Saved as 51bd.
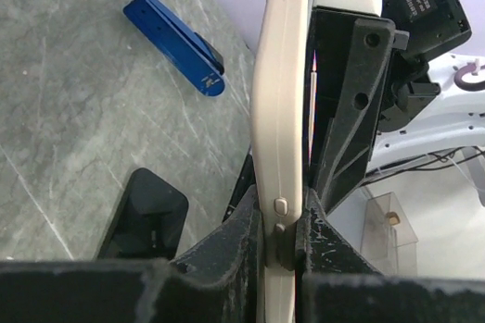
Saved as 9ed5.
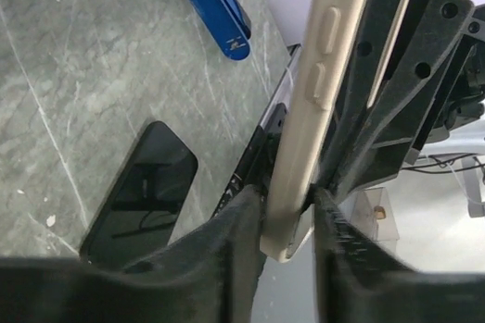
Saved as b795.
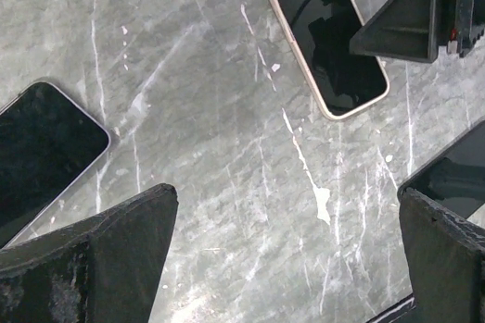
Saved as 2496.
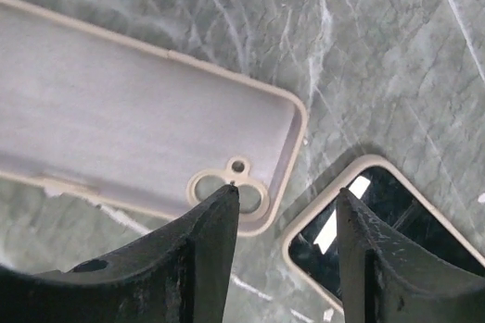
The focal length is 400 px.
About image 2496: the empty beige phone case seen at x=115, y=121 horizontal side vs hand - Left.
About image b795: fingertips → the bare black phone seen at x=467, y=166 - 13.0 inches.
